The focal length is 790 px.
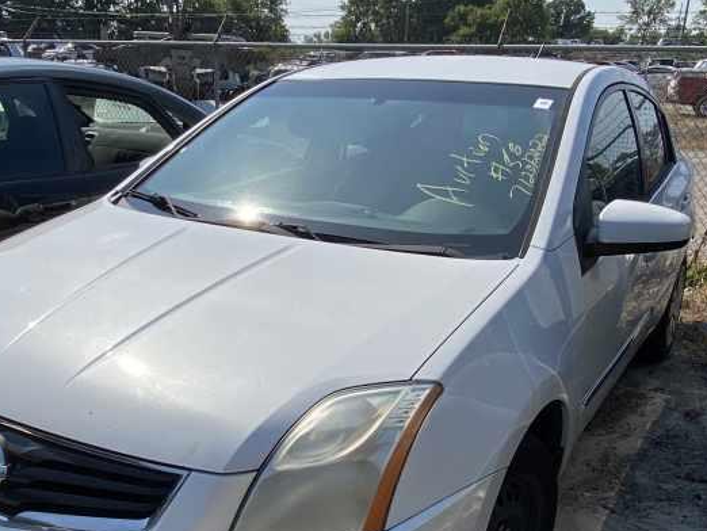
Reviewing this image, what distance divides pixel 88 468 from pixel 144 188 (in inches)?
63.1

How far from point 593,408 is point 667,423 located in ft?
3.99

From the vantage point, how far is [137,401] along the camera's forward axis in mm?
1675

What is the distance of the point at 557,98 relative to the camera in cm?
299

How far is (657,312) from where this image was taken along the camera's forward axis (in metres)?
4.01

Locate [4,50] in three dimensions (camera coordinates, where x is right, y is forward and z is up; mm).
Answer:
(-6388, 14943, 3873)

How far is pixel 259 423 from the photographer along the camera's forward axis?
1609mm

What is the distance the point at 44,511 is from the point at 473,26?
8043 centimetres

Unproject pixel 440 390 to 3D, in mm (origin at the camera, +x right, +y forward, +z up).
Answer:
(194, 1746, -281)

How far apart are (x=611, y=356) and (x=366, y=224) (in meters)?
1.19

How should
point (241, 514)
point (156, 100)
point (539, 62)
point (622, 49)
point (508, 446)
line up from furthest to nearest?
1. point (622, 49)
2. point (156, 100)
3. point (539, 62)
4. point (508, 446)
5. point (241, 514)

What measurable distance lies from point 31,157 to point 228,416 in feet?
10.1

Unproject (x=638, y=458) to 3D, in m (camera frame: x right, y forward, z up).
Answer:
(1.28, 3.49, -0.87)

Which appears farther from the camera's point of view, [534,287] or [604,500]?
[604,500]

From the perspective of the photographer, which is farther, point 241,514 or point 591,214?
point 591,214

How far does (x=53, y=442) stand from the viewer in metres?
1.67

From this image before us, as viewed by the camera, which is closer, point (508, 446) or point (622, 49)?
point (508, 446)

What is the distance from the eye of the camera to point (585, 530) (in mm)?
2895

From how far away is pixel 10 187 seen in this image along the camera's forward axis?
4022 mm

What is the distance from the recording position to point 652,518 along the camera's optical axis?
3010 millimetres

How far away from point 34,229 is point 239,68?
9498mm

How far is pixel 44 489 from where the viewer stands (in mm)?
1662

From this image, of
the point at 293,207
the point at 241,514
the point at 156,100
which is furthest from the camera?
the point at 156,100
